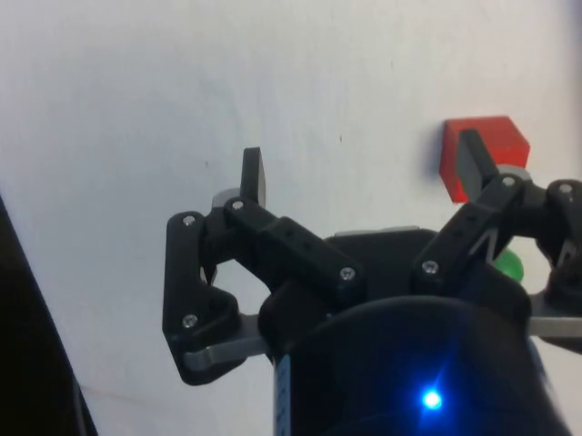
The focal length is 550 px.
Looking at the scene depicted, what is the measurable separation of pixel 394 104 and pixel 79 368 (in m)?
0.442

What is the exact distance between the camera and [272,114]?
435 mm

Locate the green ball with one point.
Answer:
(512, 267)

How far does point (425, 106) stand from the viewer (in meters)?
0.434

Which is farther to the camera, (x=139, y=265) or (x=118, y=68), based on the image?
(x=139, y=265)

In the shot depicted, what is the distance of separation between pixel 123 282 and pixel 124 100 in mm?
193

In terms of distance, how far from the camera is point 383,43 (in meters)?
0.404

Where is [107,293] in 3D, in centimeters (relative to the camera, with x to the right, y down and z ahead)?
(-18.2, 6.5, 54.8)

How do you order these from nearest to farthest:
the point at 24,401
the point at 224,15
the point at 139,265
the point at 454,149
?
the point at 224,15
the point at 454,149
the point at 139,265
the point at 24,401

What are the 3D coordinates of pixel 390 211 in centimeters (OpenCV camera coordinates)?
(8.7, -1.5, 49.4)

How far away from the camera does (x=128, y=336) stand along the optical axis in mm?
585

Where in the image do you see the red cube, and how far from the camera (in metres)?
[496,136], 0.420 metres

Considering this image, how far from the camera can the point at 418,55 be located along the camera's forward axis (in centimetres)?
41.0

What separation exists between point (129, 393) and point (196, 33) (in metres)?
0.430

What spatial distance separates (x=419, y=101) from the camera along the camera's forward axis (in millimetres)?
431

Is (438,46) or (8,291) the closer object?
(438,46)

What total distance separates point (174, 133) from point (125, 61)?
6.5 centimetres

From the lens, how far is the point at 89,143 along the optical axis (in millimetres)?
447

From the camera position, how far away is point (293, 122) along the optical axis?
43.9 cm
